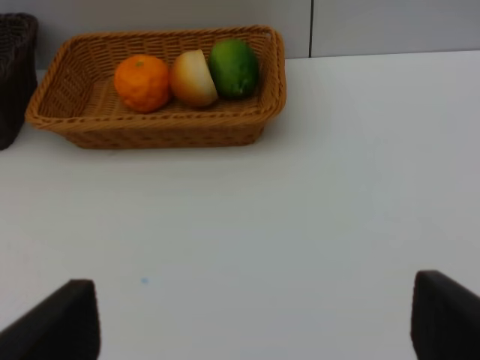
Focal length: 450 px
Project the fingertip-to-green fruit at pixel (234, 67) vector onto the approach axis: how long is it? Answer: Something like 0.435 metres.
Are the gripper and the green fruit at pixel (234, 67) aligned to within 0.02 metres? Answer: Yes
